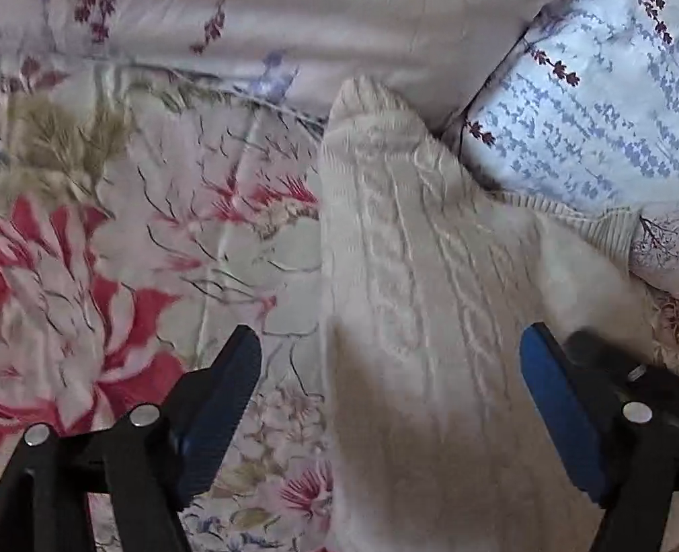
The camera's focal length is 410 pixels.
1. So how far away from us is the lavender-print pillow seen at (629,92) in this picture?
It's about 199 mm away.
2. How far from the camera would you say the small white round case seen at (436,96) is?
This image doesn't seem to have a small white round case in it.
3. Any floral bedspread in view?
Yes
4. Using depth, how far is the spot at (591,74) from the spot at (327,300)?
They're about 206 mm apart.
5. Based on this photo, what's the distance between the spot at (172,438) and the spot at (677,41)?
roughly 336 mm
